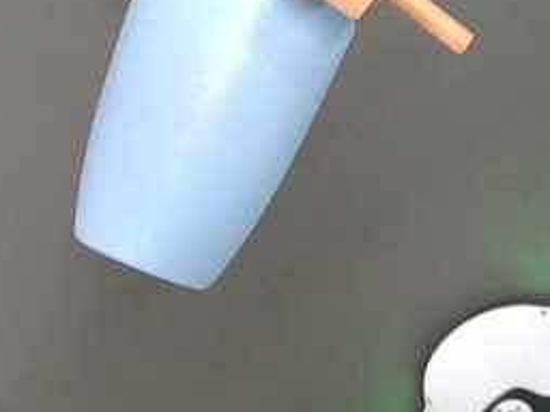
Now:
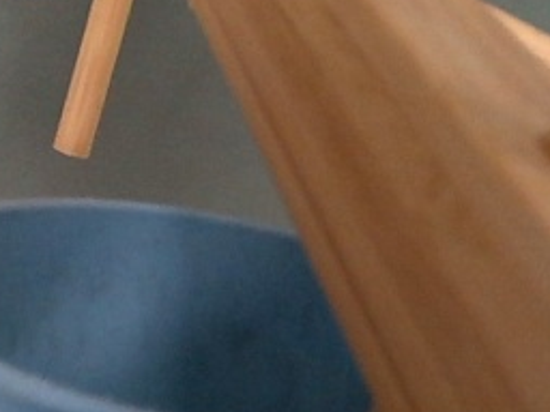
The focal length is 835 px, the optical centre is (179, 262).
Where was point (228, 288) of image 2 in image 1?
hidden
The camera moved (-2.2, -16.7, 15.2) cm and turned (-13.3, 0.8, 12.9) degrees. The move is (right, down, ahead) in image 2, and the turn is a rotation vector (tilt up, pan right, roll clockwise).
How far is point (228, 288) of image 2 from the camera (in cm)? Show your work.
Same point in image 1: hidden, so can't triangulate
Estimated depth ≈ 15.0 cm
